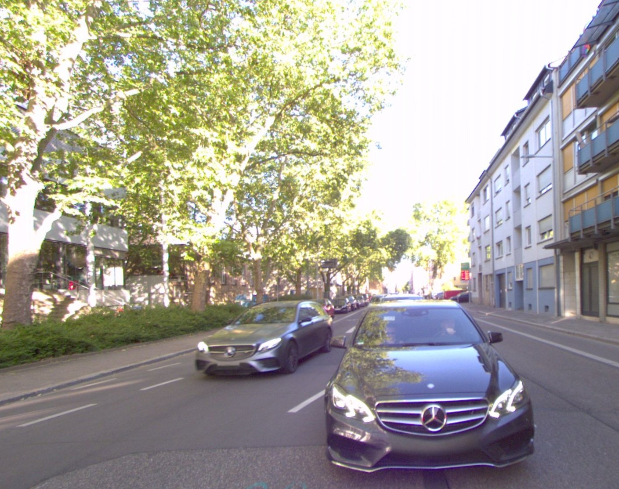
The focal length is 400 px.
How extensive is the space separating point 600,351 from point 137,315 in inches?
646

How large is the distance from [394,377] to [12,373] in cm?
1009

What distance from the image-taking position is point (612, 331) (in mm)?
12400

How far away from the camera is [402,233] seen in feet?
166

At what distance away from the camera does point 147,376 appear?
10143 millimetres

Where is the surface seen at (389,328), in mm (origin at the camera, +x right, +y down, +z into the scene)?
(1019, 1044, 4818)

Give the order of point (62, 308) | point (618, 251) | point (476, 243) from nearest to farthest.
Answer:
1. point (618, 251)
2. point (62, 308)
3. point (476, 243)

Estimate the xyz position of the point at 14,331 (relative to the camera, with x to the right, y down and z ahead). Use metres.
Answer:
(-6.92, 2.22, 11.34)

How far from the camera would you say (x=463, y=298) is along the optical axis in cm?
5394

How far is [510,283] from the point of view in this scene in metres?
29.0

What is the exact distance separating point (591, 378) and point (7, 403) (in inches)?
419

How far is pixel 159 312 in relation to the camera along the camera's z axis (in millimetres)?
18302

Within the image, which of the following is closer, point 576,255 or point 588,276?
point 588,276

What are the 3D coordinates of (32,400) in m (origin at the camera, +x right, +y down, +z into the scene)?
(-4.87, 2.90, 8.23)

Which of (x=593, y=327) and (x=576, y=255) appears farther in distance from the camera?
(x=576, y=255)

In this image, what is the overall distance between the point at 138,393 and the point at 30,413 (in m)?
1.51

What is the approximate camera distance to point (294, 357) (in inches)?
328

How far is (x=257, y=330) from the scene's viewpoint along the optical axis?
358 inches

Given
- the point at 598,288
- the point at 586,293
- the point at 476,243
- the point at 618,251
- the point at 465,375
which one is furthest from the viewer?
the point at 476,243

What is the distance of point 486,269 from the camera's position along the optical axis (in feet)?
121

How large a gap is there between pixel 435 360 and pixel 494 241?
33714mm

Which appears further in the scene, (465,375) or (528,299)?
(528,299)

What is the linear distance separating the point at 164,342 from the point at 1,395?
7.45 meters
